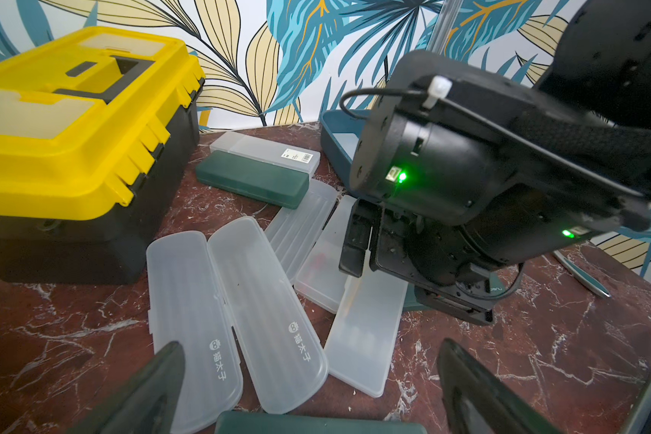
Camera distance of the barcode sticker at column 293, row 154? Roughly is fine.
about 497 mm

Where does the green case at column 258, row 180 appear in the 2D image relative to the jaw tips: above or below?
above

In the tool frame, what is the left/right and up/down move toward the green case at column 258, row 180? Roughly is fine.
86 mm to the left, 73 mm down

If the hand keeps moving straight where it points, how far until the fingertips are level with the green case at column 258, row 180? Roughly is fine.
about 341 mm

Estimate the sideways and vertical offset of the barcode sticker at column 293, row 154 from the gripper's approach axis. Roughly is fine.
31 mm to the left, 56 mm down

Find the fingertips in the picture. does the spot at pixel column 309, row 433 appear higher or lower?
lower

